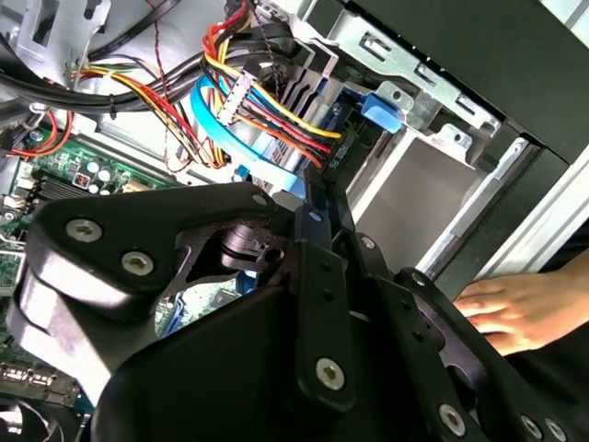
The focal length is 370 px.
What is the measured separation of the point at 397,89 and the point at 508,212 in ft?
0.25

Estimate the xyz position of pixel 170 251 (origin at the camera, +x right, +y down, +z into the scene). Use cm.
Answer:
(-2.6, 0.7, 7.7)

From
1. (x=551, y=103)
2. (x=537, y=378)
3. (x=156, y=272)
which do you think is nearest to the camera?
(x=156, y=272)

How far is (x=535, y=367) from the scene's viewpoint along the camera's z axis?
1.577 feet

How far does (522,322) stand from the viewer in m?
0.38

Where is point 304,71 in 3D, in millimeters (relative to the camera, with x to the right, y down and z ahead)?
(7, -95, 234)

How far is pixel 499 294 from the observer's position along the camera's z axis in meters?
0.39

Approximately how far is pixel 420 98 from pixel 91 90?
0.22 meters

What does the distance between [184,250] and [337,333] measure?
0.04m

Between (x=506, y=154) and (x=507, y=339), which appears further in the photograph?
(x=507, y=339)

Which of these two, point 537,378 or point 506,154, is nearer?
point 506,154

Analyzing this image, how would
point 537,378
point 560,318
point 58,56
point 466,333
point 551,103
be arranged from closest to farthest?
point 466,333 < point 551,103 < point 58,56 < point 560,318 < point 537,378

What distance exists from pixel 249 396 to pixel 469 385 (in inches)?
2.52

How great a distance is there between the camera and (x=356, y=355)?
0.08m

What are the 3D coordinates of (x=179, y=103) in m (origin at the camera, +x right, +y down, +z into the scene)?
(-0.078, -0.079, 0.249)

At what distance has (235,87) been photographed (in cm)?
13.2

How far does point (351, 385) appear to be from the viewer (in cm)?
6.5

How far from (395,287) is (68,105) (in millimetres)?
208

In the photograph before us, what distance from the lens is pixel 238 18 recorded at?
0.16 m

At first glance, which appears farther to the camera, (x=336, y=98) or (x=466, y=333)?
(x=336, y=98)

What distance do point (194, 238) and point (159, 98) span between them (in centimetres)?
15.3

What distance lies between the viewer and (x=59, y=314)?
0.07 meters

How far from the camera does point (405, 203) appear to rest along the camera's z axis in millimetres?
246
